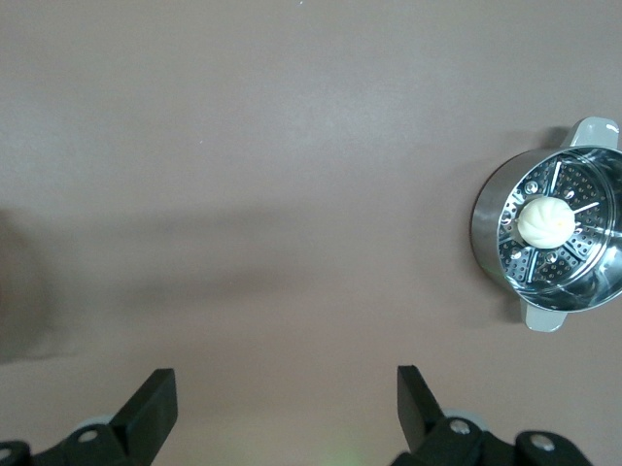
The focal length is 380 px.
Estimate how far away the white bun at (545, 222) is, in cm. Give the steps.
True size: about 7.7 cm
Edge pixels: (545, 196), (545, 248)
Size in pixels = 248 - 196 = 52 px
Depth = focal length * true size / size in pixels = 380 * 7.7 / 52 = 56.3 cm
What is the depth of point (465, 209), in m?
0.58
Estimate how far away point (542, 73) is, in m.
0.55
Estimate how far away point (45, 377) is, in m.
0.59
